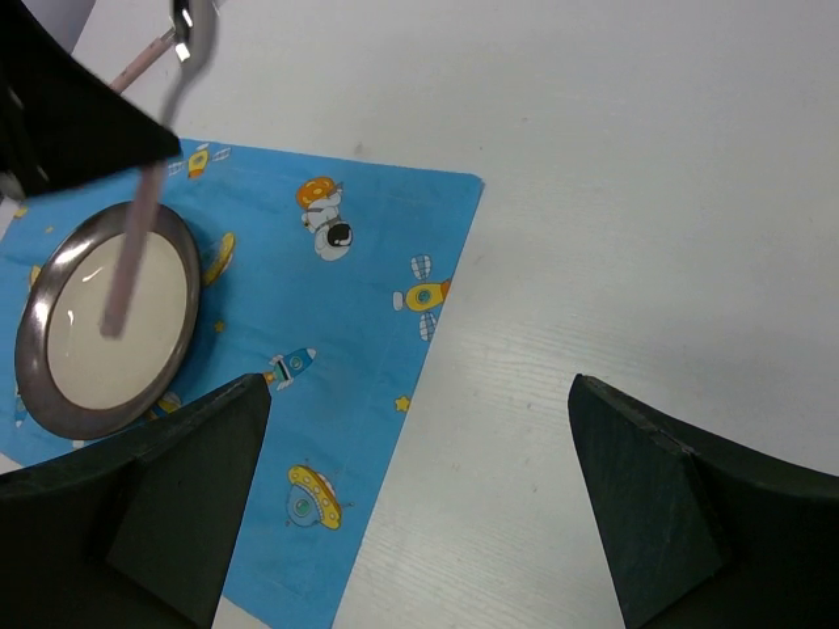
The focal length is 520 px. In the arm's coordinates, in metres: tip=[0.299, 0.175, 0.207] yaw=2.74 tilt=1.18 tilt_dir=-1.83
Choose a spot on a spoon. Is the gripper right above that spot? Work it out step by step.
Spoon: pixel (188, 51)
Where the gripper would land: (529, 433)
Error right in the picture ~ -0.129 m
Error up in the picture ~ 0.180 m
Picture right, in the arm's axes = (cos(yaw), sin(yaw)) = (cos(2.74), sin(2.74)) = (-0.920, 0.391)
Picture up, in the arm's axes = (-sin(yaw), cos(yaw)) = (-0.391, -0.920)
Move = error right * picture right + error up * picture up = -0.129 * (-0.920, 0.391) + 0.180 * (-0.391, -0.920) = (0.048, -0.216) m
Goal = tip + move = (0.299, 0.175) + (0.048, -0.216) = (0.347, -0.041) m
Length of the move = sqrt(0.048**2 + (-0.216)**2) = 0.221 m
Lined up (within 0.02 m)? 0.221 >= 0.02, so no
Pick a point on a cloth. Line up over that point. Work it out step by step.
Cloth: pixel (324, 304)
Where the gripper would land: (529, 433)
Error right in the picture ~ -0.154 m
Error up in the picture ~ 0.105 m
Picture right, in the arm's axes = (cos(yaw), sin(yaw)) = (cos(2.74), sin(2.74)) = (-0.920, 0.391)
Picture up, in the arm's axes = (-sin(yaw), cos(yaw)) = (-0.391, -0.920)
Move = error right * picture right + error up * picture up = -0.154 * (-0.920, 0.391) + 0.105 * (-0.391, -0.920) = (0.101, -0.157) m
Goal = tip + move = (0.299, 0.175) + (0.101, -0.157) = (0.400, 0.018) m
Length of the move = sqrt(0.101**2 + (-0.157)**2) = 0.187 m
Lined up before moving (within 0.02 m)? 0.187 >= 0.02, so no
